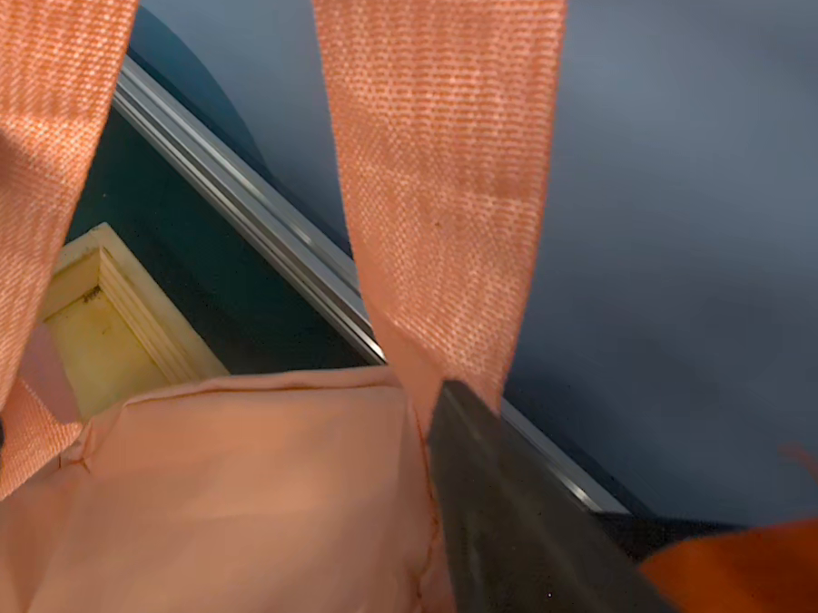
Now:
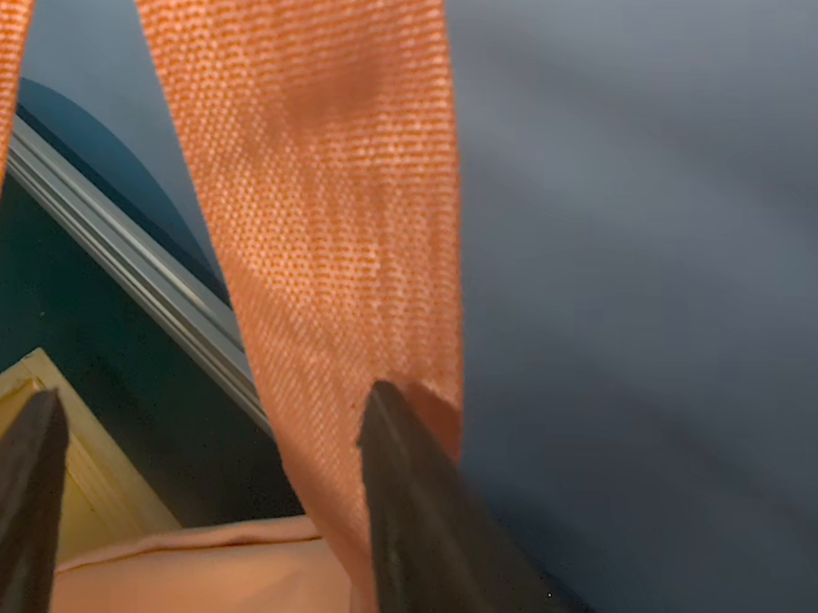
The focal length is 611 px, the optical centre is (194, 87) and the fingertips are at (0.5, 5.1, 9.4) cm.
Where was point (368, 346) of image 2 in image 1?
[460, 165]
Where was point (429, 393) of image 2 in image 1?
[513, 209]
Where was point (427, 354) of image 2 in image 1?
[515, 172]
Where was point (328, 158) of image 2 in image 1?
out of view
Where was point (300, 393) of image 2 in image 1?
[386, 215]
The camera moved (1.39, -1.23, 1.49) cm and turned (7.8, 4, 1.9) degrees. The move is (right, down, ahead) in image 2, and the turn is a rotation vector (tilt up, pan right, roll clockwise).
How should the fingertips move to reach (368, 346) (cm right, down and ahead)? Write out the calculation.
Match in image 1: (460, 165)
Lens distortion: small, but non-square pixels can throw off triangulation
Depth ≈ 9.5 cm
Right of the camera ≈ 2.7 cm
Down from the camera ≈ 3.8 cm
From the fingertips = (right, down, depth) - fingertips = (2.7, 3.8, 9.5) - (0.5, 5.1, 9.4) = (2.2, -1.3, 0.1) cm
Between the fingers? maybe
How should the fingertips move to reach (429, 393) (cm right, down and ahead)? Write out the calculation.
Match in image 1: (513, 209)
Lens distortion: small, but non-square pixels can throw off triangulation
Depth ≈ 9.3 cm
Right of the camera ≈ 3.6 cm
Down from the camera ≈ 4.3 cm
From the fingertips = (right, down, depth) - fingertips = (3.6, 4.3, 9.3) - (0.5, 5.1, 9.4) = (3.1, -0.8, -0.1) cm
Between the fingers? maybe
